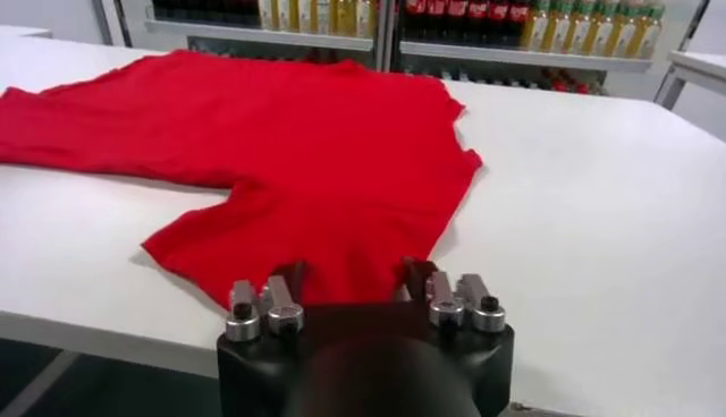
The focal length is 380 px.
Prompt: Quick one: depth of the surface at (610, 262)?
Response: 24 cm

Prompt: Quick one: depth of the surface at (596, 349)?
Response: 19 cm

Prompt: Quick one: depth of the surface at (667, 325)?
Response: 20 cm

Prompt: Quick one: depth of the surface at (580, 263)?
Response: 24 cm

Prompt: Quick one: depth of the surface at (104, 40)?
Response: 215 cm

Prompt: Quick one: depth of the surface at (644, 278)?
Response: 23 cm

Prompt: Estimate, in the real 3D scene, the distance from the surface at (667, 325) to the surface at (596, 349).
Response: 5 cm

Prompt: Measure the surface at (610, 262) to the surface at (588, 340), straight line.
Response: 7 cm

